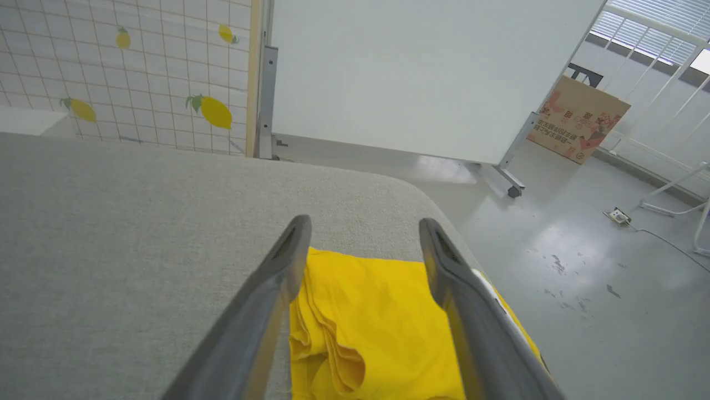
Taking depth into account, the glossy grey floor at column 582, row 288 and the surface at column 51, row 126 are 62.2 in apart.
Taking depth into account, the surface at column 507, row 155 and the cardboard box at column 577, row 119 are 39.5 in apart.
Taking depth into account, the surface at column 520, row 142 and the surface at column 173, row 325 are 56.8 in apart.
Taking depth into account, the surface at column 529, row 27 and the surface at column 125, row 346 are 52.1 in apart.
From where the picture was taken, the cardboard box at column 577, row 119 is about 72.7 in away.
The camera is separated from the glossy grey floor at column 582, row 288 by 34.9 in.
